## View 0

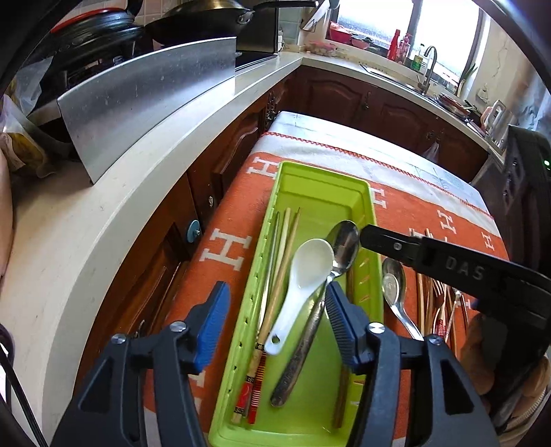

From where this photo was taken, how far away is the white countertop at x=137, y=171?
5.8 inches.
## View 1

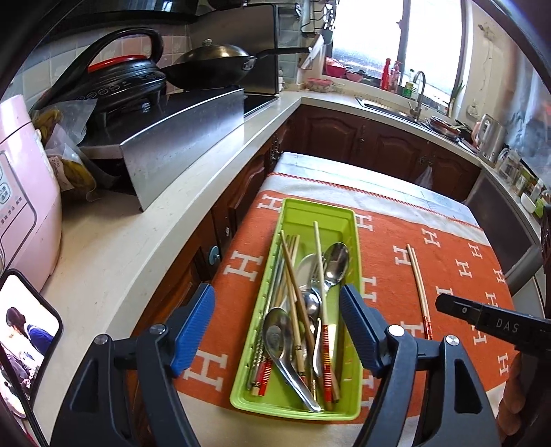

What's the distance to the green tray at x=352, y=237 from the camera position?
11.9 inches.
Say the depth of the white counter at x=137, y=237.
7.6 inches.
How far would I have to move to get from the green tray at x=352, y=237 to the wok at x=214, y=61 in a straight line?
24.2 inches.
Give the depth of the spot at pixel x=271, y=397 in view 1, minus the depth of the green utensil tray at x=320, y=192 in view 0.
-4.0 inches.
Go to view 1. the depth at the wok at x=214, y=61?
18.0 inches.
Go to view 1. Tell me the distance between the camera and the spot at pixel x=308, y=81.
41.2 inches.
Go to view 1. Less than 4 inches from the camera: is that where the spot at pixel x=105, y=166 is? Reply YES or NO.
NO.
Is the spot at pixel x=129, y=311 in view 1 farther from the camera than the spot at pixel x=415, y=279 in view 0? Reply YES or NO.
NO.
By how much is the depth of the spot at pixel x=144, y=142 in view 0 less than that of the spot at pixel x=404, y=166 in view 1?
29.8 inches.
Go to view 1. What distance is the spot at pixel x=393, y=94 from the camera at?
42.3 inches.
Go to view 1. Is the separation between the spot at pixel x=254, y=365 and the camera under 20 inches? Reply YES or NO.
YES.
